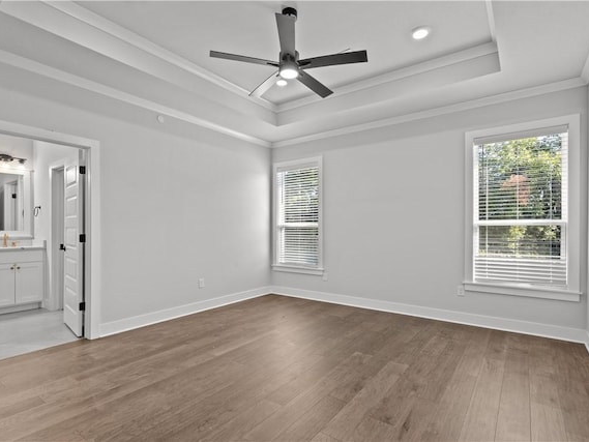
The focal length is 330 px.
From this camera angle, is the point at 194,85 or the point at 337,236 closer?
the point at 194,85

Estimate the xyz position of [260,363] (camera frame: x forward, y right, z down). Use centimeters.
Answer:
(298, -31, 128)

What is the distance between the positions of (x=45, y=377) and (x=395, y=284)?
4069mm

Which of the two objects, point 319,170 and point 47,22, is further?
point 319,170

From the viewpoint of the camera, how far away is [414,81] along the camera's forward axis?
3.98 m

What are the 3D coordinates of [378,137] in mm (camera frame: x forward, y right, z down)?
(4964, 1236, -1239)

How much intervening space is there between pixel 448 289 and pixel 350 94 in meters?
2.85

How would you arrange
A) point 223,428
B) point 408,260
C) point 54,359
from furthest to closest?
point 408,260, point 54,359, point 223,428

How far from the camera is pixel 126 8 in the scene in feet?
9.22

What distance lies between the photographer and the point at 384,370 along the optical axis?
2.86 meters

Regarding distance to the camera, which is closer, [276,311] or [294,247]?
[276,311]

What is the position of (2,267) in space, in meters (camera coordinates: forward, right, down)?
(4.59, -4.09, 0.65)

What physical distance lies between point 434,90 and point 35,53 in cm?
406

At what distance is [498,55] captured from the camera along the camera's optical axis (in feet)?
10.7

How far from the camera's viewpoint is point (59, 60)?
10.2 ft

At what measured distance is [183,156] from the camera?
461 centimetres

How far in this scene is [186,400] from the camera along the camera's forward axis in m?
2.34

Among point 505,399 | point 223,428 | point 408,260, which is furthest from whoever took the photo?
point 408,260

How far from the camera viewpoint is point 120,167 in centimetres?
390

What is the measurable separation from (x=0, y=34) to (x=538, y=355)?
5.53m

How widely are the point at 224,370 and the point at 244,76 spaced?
333 centimetres

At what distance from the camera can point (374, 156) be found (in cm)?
501

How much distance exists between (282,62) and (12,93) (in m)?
2.54
